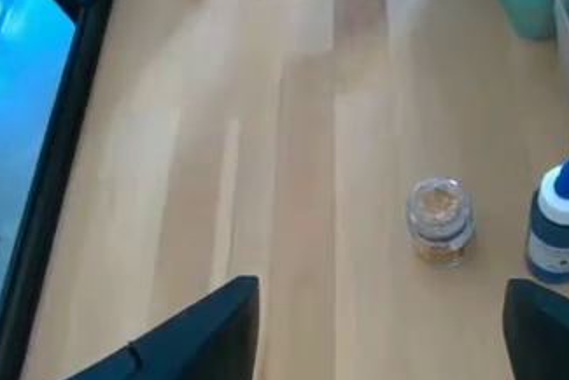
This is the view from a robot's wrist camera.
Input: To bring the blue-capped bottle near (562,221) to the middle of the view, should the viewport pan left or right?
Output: Right.
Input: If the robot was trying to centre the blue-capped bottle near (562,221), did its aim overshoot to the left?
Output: Yes.
